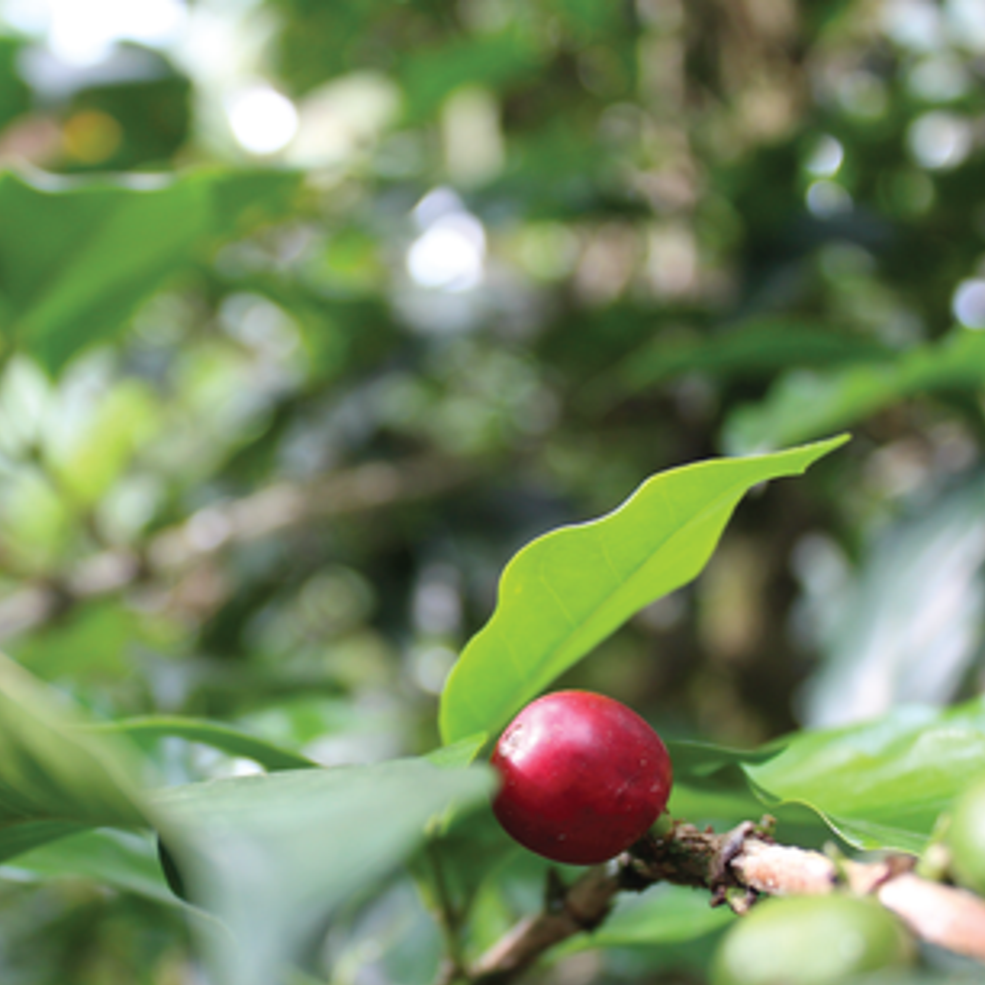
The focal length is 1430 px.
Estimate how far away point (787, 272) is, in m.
0.36
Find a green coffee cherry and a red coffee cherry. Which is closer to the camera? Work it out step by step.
Green coffee cherry: pixel (803, 951), depth ≈ 9.4 cm
Red coffee cherry: pixel (581, 777), depth ≈ 12.3 cm
Comparison: 9.4 < 12.3
Closer: green coffee cherry
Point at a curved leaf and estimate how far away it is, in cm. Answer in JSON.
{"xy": [597, 584], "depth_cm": 13.9}
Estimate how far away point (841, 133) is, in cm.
40.1
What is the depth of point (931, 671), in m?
0.29
